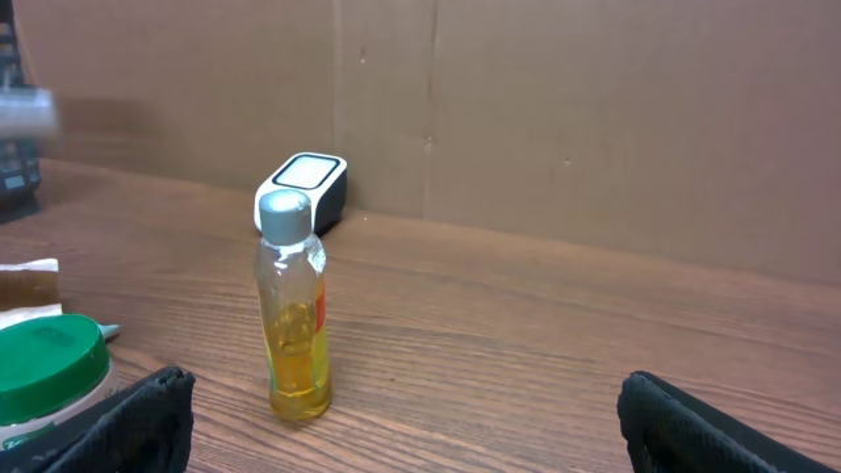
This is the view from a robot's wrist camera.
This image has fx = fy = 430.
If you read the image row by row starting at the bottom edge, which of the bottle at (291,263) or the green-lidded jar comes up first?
the green-lidded jar
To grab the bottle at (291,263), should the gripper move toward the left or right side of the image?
left
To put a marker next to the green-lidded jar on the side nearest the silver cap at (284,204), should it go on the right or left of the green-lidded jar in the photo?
right
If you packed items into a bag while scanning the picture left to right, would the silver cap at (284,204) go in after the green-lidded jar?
yes
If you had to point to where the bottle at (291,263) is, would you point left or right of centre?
left
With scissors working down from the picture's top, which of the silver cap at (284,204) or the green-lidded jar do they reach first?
the silver cap
